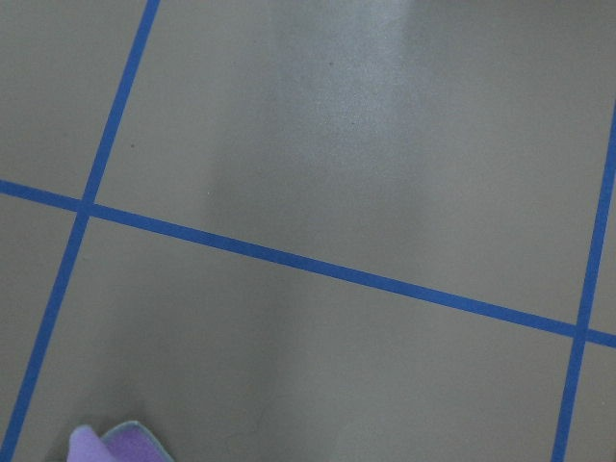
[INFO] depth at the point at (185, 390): 0.331 metres
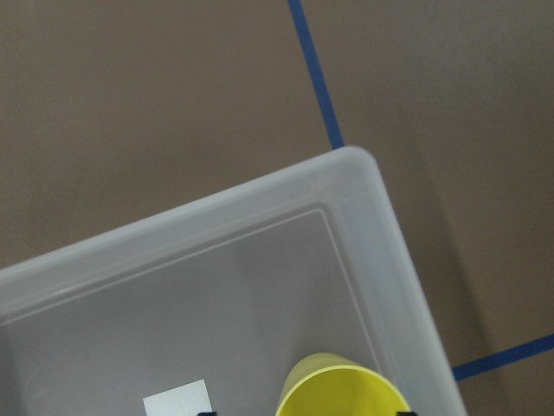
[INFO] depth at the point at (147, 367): 0.299 metres
